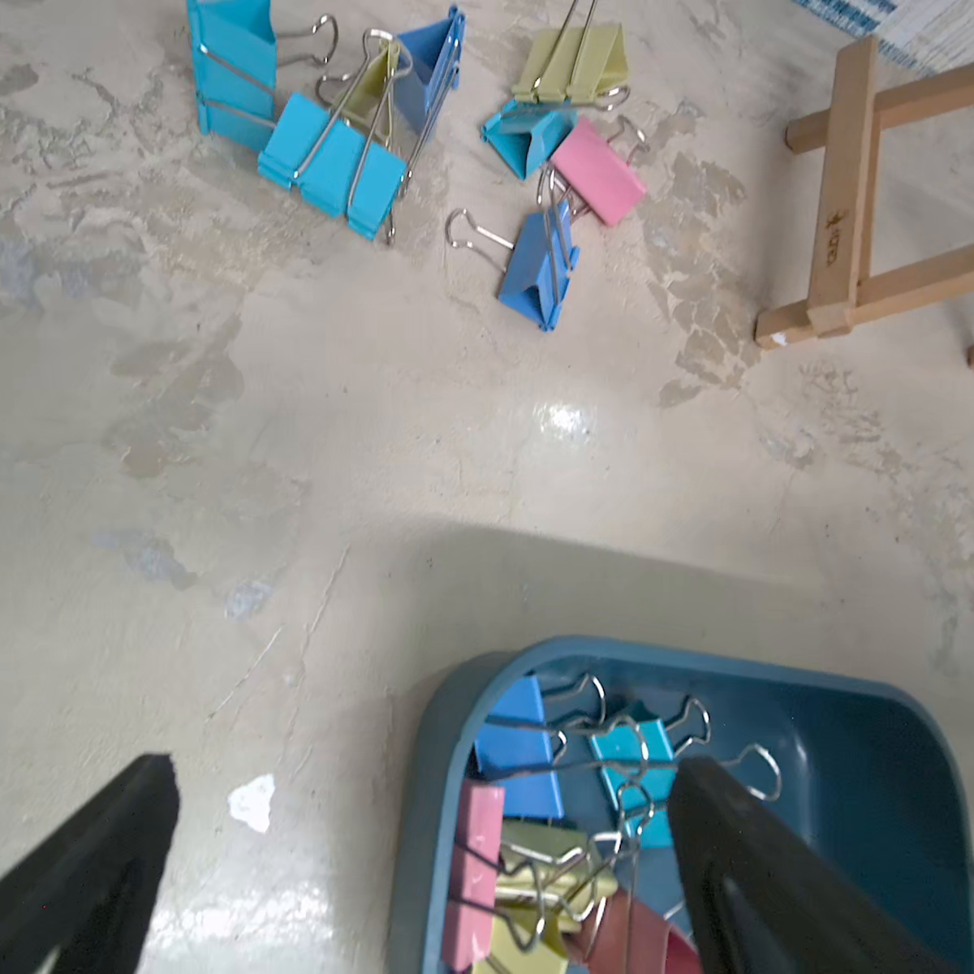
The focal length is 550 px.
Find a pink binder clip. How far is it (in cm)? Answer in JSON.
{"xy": [598, 174], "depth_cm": 28.6}
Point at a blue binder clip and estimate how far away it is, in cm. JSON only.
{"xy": [225, 89], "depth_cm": 21.7}
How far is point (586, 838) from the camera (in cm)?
21.8
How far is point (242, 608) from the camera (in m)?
0.208
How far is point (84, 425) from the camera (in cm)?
20.1
